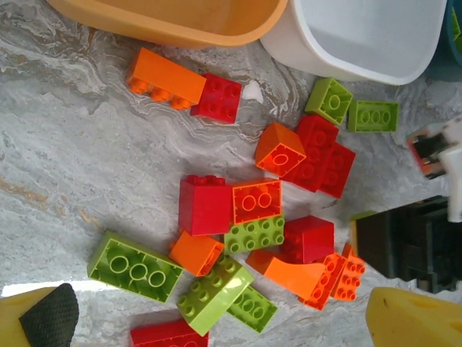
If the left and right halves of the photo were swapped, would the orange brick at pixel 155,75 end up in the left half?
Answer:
no
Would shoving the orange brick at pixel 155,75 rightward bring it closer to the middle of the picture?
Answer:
yes
